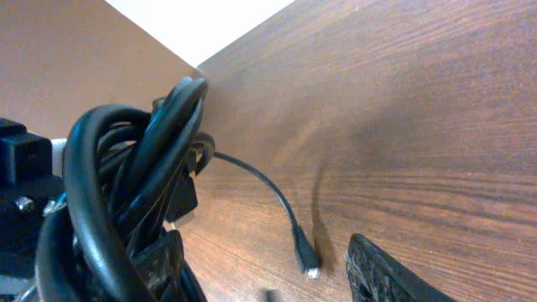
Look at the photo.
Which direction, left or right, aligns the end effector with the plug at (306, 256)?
right
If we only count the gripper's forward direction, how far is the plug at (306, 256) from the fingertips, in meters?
0.098
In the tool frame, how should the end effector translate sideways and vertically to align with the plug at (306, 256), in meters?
right: 0.033, then down: 0.104
